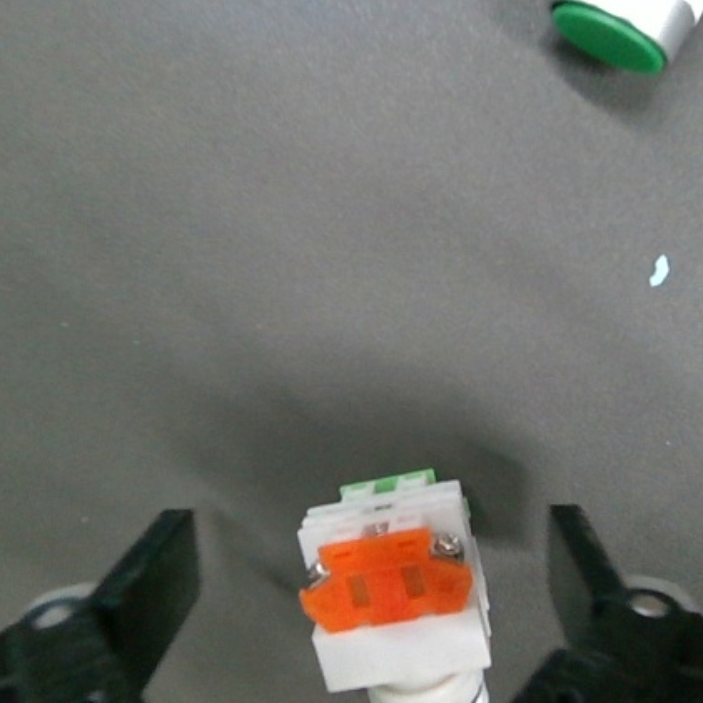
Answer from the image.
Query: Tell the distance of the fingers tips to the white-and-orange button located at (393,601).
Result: 31 millimetres.
